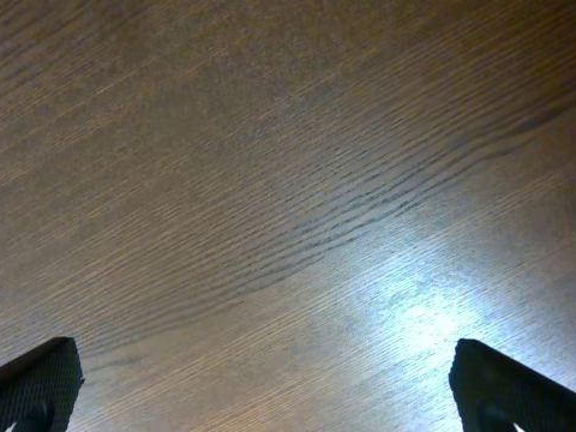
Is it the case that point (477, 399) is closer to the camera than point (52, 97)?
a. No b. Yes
b

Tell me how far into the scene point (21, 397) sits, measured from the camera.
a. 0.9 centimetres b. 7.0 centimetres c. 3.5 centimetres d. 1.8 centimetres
b

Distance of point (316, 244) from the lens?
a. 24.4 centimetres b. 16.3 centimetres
a

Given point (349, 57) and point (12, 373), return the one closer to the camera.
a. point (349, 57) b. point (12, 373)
b

